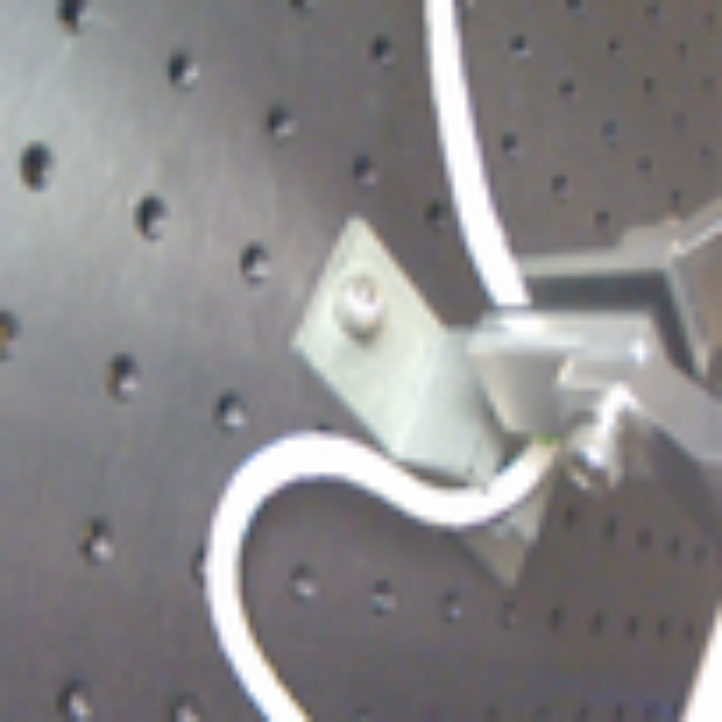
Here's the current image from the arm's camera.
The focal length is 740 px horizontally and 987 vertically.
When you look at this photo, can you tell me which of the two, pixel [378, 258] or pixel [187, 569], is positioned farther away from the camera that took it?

Pixel [378, 258]

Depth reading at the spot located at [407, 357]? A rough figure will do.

7 inches

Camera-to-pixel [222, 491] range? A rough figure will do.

6 inches

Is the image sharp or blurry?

Blurry

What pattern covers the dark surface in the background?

A grid of holes

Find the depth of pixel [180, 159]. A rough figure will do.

6 inches

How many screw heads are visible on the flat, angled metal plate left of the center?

One

